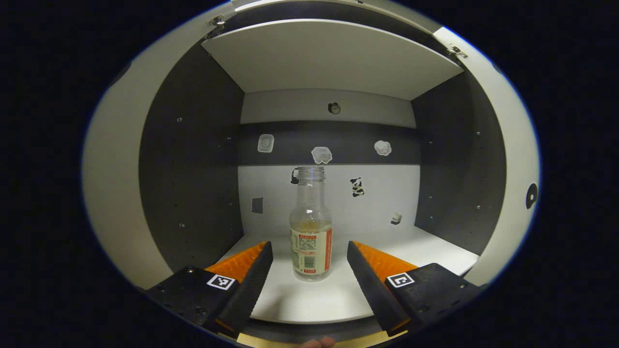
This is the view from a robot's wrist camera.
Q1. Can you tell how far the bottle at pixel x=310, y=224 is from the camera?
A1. Roughly 188 mm.

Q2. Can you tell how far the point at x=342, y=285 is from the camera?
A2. Roughly 177 mm.

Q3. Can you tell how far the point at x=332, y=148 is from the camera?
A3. Roughly 343 mm.

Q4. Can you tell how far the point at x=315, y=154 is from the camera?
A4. Roughly 343 mm.

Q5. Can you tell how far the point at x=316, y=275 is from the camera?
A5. Roughly 190 mm.

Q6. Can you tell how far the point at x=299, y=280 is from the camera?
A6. Roughly 195 mm.

